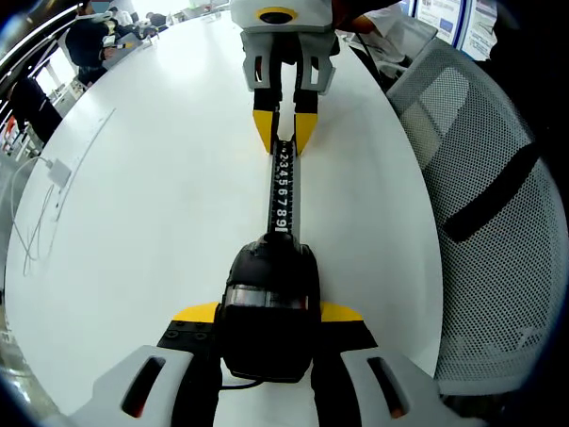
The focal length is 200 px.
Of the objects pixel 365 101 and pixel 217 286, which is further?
pixel 365 101

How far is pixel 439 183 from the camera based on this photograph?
211 mm

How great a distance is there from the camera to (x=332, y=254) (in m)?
0.174

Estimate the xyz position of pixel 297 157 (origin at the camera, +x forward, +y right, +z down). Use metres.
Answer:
(0.210, 0.014, -0.060)

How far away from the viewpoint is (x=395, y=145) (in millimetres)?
227

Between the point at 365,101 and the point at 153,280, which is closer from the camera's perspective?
the point at 153,280

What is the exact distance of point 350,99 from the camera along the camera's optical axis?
266 mm

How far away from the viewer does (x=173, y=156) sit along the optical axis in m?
0.221

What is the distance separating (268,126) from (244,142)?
0.048 meters

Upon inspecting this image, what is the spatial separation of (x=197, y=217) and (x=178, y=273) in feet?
0.196

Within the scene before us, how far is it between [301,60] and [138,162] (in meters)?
0.248

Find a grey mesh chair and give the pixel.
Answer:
(486, 220)

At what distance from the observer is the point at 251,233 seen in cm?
18.1

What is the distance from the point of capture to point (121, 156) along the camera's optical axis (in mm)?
230

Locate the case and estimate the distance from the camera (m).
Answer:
(270, 304), 0.069 m

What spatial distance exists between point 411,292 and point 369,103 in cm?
27.6

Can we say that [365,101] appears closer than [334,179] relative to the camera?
No

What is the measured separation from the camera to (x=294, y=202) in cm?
18.9

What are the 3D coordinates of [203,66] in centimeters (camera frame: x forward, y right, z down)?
(34.0, -18.4, -34.2)
